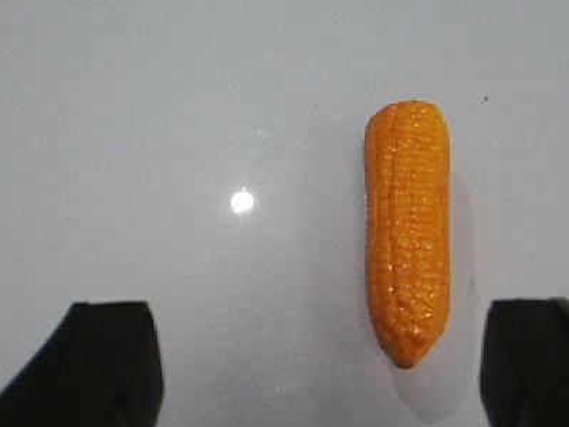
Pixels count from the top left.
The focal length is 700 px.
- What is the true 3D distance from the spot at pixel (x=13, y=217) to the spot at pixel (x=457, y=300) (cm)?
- Roughly 24.7cm.
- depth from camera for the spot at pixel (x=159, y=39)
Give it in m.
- Roughly 0.459m.
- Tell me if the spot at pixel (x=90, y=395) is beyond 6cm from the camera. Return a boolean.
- True
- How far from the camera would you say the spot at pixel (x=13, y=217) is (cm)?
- Roughly 40.1cm.
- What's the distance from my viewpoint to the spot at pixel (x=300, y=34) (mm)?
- Roughly 444mm.
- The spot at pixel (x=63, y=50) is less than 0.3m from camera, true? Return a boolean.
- False
